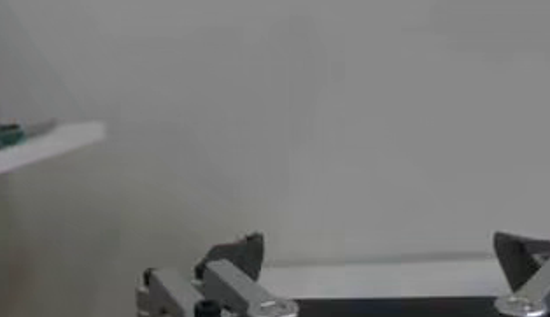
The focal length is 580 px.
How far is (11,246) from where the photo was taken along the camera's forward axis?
2.762 feet

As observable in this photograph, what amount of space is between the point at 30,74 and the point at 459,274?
58.7cm

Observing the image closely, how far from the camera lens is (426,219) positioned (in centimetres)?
67.0

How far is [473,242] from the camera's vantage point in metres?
0.660

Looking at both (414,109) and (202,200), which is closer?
(414,109)

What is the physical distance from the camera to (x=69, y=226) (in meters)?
0.810

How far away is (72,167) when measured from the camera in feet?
2.588

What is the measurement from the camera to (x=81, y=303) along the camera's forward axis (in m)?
0.831

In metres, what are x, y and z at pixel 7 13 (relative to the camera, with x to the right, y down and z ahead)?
(-0.338, -0.187, 0.769)

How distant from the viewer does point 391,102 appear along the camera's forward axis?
2.134ft

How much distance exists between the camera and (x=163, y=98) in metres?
0.731

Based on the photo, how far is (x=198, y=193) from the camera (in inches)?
29.38

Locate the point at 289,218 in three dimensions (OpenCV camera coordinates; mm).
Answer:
(21, 72, 719)

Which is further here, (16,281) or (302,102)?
(16,281)

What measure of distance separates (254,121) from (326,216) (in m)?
0.143

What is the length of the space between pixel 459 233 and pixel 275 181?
0.749 feet

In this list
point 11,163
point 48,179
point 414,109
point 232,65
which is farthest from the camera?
point 48,179

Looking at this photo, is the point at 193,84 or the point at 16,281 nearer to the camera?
the point at 193,84

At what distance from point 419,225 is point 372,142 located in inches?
4.44

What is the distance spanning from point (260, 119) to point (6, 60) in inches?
13.73

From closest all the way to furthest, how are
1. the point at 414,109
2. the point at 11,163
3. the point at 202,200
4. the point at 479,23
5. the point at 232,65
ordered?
1. the point at 11,163
2. the point at 479,23
3. the point at 414,109
4. the point at 232,65
5. the point at 202,200

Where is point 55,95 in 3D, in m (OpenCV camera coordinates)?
(-0.278, -0.083, 0.774)

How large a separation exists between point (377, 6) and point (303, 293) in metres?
0.326
